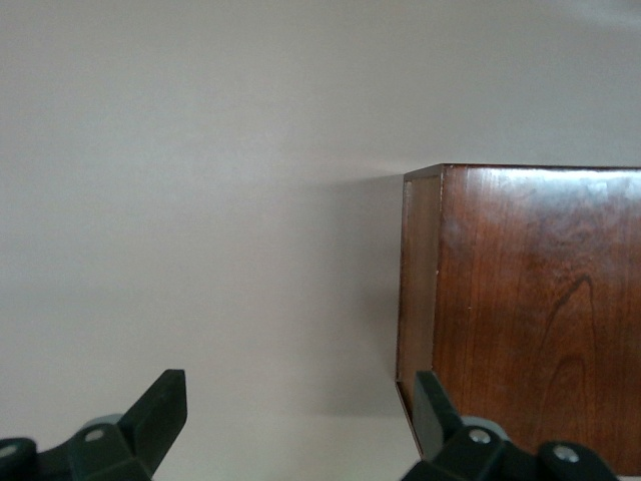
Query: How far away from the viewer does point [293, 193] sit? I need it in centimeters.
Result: 61.3
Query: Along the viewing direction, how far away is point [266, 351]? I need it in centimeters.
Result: 64.5
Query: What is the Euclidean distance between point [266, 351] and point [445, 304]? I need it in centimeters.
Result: 34.1
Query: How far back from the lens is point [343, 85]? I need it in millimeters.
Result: 591
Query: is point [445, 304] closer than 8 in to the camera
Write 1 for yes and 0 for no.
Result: 0
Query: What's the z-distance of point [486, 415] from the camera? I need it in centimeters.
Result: 42.9
